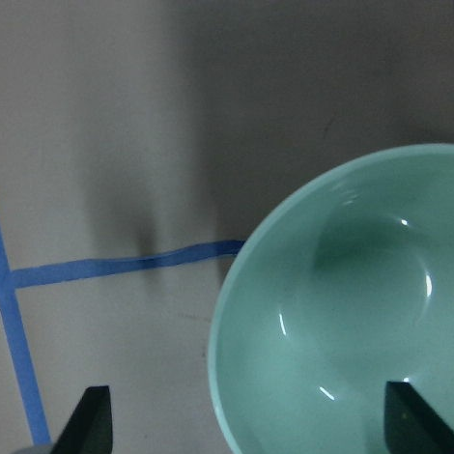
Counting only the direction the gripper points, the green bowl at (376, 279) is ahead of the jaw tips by 6.1 centimeters.
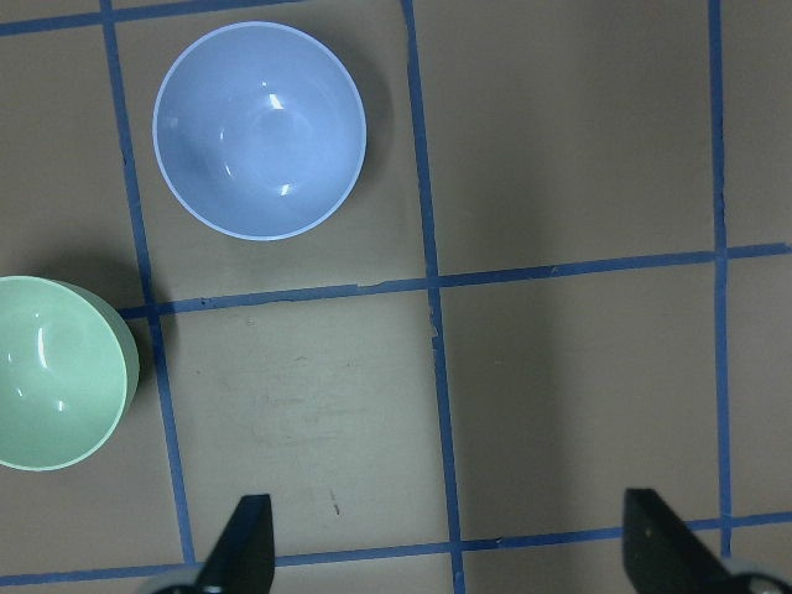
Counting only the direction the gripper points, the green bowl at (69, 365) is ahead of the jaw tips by 32.7 centimeters.
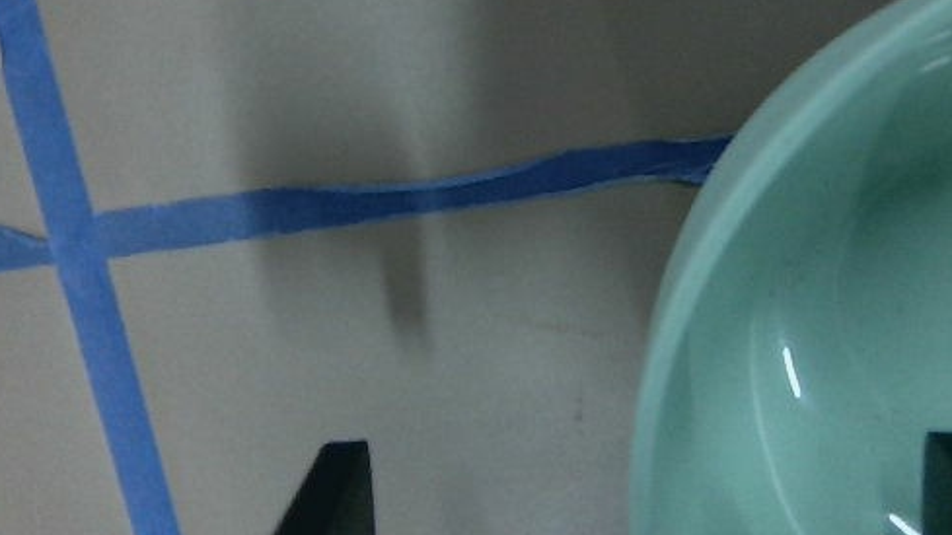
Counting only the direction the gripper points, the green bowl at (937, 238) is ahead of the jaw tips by 2.1 centimeters.
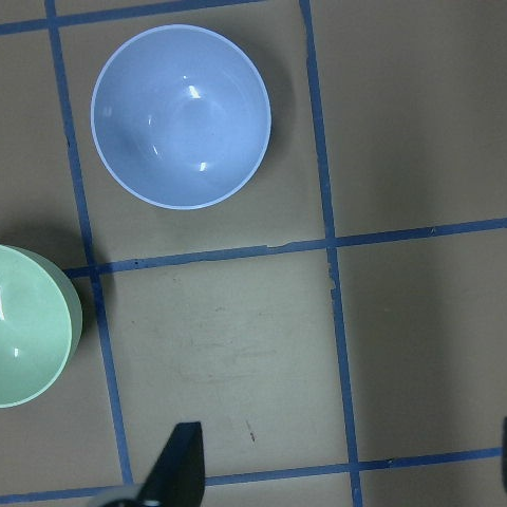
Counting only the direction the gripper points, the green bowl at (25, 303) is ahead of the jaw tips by 32.9 centimeters.
